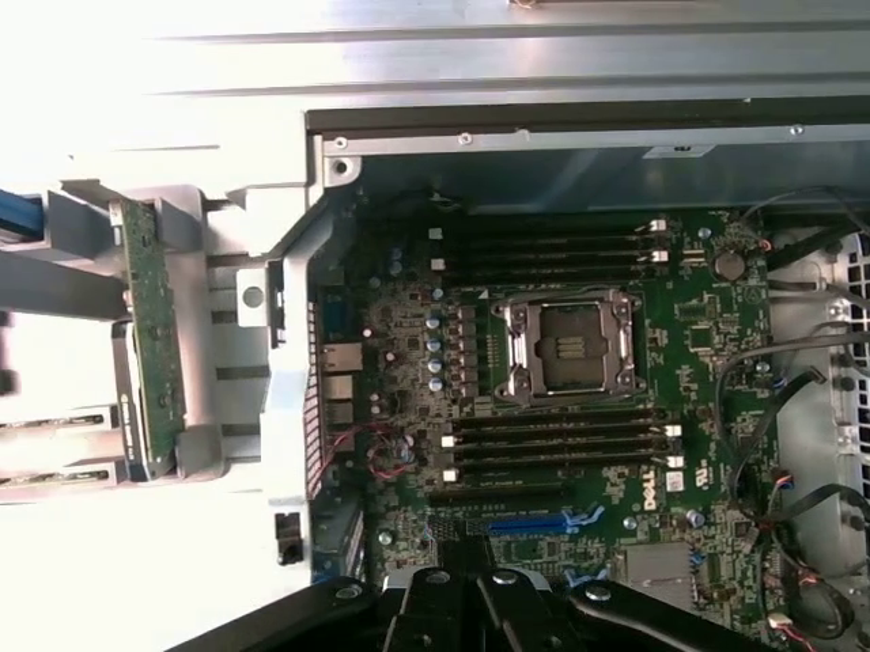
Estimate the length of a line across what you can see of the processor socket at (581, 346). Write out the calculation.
True size ≈ 8.2 cm
Edge pixels: (510, 351), (631, 344)
Size in pixels = √((631 - 510)² + (351 - 344)²) = 121 px
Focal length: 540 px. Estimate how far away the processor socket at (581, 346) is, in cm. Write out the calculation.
Distance from the camera = focal length · true size / size in pixels = 540 · 8.2 / 121 = 36.6 cm
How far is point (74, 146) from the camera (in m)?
0.38
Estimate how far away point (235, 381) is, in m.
0.37
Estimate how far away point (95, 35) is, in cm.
38.3
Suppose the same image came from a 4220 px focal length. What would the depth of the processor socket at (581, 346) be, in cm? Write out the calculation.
Distance from the camera = focal length · true size / size in pixels = 4220 · 8.2 / 121 = 286.0 cm
